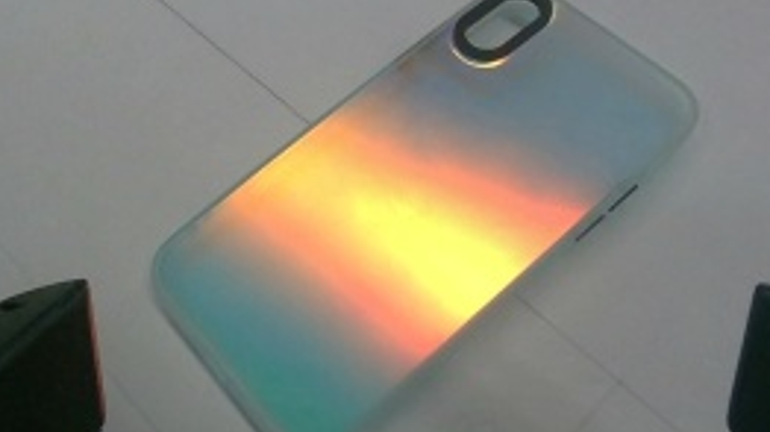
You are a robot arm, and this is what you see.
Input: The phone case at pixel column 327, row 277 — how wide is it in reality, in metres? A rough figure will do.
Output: About 0.07 m
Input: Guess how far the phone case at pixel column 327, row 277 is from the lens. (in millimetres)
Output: About 178 mm
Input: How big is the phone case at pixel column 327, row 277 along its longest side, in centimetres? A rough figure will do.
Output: About 16 cm
